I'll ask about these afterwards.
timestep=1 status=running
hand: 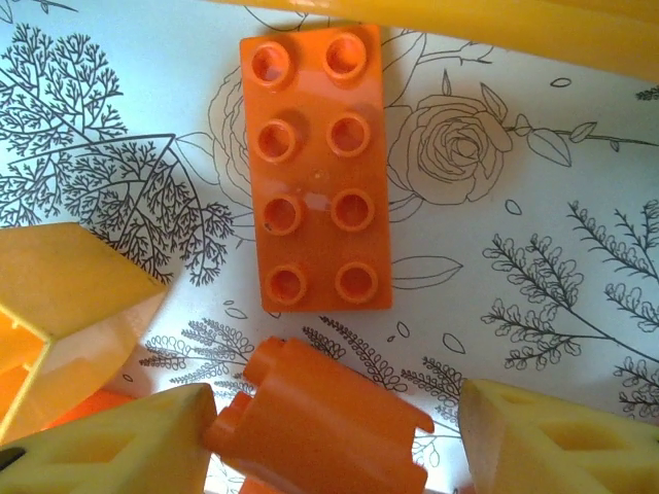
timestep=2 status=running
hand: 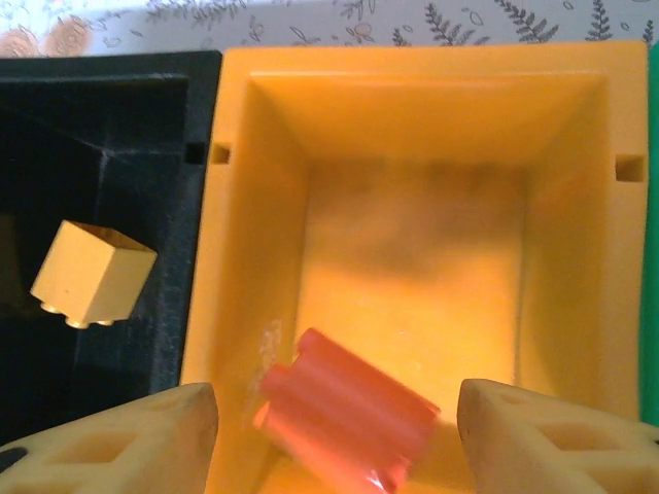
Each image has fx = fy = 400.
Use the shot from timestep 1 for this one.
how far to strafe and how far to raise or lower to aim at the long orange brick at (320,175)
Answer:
Left 4 mm; up 48 mm.
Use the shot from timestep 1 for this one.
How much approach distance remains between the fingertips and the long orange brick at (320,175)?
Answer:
Roughly 19 mm.
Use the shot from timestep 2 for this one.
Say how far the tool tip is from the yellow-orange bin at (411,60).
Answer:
Roughly 94 mm.
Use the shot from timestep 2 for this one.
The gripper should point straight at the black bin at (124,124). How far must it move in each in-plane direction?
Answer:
Left 91 mm; up 47 mm.
